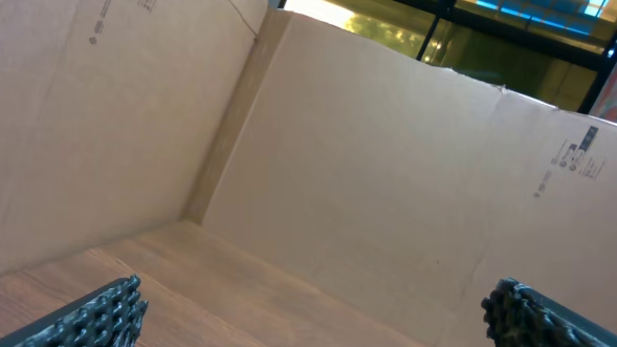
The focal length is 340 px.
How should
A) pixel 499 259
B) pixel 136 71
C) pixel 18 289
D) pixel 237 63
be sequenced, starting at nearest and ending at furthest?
pixel 18 289 < pixel 136 71 < pixel 499 259 < pixel 237 63

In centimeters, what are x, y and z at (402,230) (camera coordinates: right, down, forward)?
(27.8, 16.7, 100.9)

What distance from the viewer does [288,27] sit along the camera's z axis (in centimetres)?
107.4

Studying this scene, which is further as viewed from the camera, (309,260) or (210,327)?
(309,260)

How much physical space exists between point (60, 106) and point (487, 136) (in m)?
1.003

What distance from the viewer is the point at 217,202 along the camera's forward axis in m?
1.125

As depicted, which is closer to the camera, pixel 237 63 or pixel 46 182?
pixel 46 182

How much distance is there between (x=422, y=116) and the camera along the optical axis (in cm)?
99.4

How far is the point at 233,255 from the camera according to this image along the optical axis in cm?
102.5

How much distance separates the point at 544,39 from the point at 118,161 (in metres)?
2.956

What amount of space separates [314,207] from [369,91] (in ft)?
1.266

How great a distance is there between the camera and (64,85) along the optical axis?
554 mm

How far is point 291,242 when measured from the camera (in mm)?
1075

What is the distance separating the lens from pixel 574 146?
0.914m

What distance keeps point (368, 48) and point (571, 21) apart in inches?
93.38

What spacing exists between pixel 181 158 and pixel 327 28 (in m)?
0.591

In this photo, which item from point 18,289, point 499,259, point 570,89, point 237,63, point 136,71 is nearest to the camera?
point 18,289

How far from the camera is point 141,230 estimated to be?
940 mm

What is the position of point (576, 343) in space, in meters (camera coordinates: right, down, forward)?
(0.053, 0.033, 0.067)

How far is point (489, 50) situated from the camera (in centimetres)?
264.1

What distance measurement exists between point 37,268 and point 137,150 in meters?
0.309

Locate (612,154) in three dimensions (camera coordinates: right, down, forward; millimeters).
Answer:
(797, -49, 896)

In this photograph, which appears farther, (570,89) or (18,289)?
(570,89)
